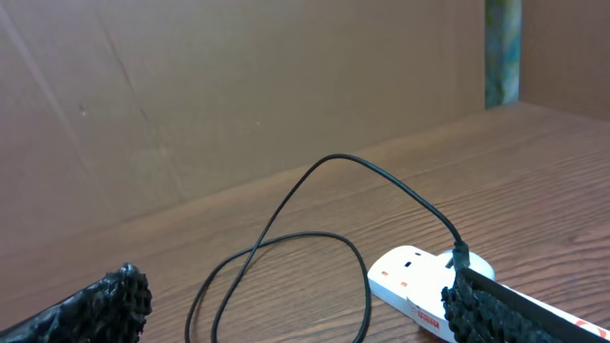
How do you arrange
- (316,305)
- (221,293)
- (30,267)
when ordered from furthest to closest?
(30,267), (221,293), (316,305)

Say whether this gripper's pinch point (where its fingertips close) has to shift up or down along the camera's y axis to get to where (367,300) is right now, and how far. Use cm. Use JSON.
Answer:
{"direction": "down", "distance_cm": 9.5}

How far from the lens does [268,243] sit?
434mm

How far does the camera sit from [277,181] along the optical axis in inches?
24.10

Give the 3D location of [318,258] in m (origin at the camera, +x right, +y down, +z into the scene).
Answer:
(0.020, 0.110, 0.383)

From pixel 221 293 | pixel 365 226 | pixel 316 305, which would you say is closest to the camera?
pixel 316 305

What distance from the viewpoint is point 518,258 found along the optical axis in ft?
1.011

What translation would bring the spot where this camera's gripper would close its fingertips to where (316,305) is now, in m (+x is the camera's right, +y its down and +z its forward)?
(0.015, 0.106, 0.226)

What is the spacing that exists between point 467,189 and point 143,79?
56.1 centimetres

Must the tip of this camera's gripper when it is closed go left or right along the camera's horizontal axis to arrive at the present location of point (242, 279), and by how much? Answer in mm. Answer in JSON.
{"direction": "left", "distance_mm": 74}

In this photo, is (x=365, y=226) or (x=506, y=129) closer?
(x=365, y=226)

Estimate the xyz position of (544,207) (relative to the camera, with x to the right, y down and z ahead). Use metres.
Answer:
(0.286, 0.044, 0.362)

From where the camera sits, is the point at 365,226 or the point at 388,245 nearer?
the point at 388,245

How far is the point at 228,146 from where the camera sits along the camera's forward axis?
2.013 feet

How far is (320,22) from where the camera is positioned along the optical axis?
56.0 cm

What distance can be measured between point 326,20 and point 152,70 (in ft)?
1.065

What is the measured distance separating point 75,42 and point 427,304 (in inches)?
25.07

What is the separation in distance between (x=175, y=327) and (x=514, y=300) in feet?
1.185

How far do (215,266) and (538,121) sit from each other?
0.612 meters

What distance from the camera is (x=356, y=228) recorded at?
0.418 meters

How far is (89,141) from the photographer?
571mm

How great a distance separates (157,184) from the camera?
0.619 metres

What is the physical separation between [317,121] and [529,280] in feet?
1.422

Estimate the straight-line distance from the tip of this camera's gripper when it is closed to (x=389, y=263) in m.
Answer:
0.241

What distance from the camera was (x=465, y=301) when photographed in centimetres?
8.7

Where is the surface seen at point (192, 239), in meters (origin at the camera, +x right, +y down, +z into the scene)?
(-0.178, 0.112, 0.498)
